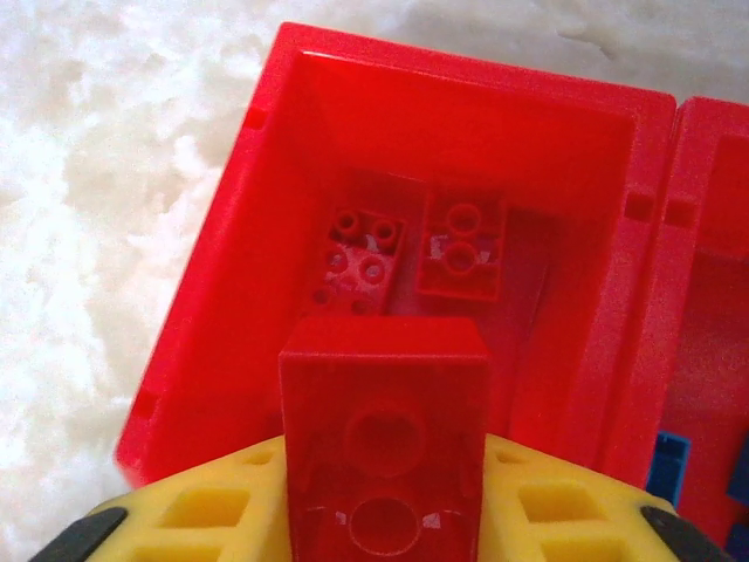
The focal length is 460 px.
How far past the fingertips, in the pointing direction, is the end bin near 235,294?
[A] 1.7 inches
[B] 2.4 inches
B

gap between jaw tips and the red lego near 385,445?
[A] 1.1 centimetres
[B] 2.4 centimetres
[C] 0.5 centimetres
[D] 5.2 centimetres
B

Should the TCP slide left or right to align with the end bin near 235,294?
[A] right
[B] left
B

